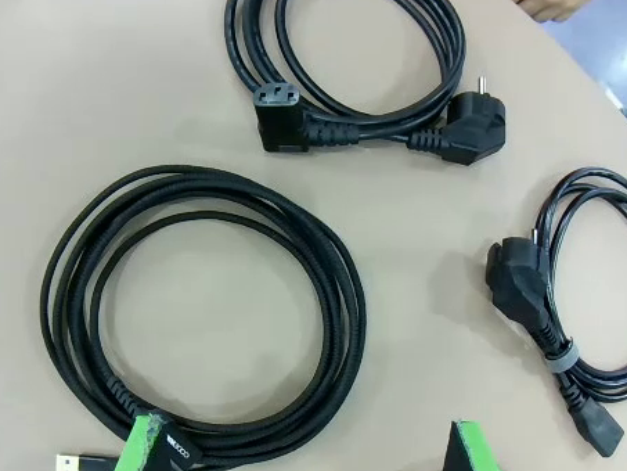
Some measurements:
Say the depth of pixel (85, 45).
~26.1 centimetres
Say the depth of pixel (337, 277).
~25.2 centimetres
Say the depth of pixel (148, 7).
~27.5 centimetres
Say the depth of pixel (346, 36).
~29.8 centimetres
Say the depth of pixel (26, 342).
~21.9 centimetres
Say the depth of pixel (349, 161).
~27.8 centimetres
